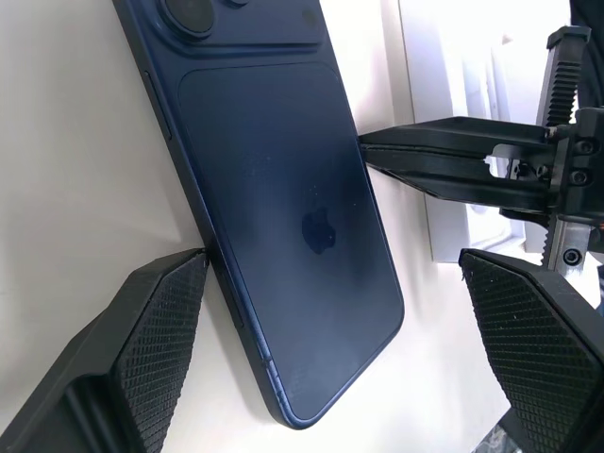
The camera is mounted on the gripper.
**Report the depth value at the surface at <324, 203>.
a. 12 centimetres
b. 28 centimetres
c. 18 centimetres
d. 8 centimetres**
a

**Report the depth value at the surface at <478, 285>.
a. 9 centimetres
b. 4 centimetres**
a

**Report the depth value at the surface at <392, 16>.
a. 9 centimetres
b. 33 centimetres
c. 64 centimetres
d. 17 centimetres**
d

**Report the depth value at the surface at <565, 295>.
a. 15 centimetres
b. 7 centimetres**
b

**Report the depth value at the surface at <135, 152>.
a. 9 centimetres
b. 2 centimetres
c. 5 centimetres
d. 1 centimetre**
a

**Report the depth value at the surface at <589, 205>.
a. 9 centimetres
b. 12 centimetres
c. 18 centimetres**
b

